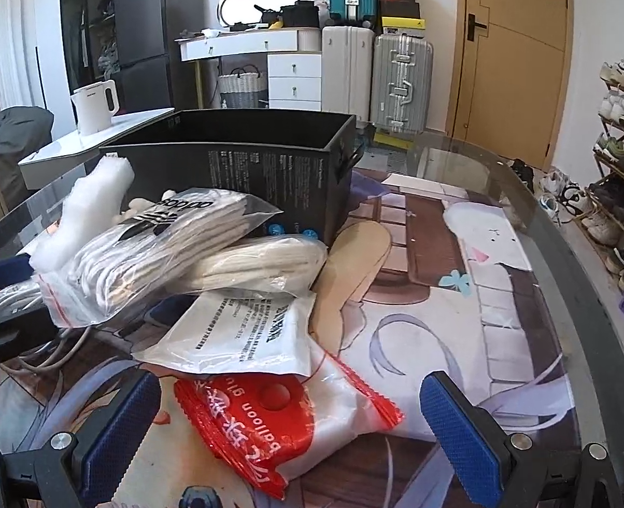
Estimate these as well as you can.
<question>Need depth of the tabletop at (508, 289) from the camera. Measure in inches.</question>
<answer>7.6</answer>
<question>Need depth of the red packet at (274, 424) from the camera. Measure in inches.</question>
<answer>3.7</answer>
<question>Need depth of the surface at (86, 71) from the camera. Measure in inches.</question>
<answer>76.9</answer>
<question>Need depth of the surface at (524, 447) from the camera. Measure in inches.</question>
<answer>2.2</answer>
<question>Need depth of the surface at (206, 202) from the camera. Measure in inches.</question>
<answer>6.0</answer>
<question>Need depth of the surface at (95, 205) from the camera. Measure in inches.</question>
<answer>6.3</answer>
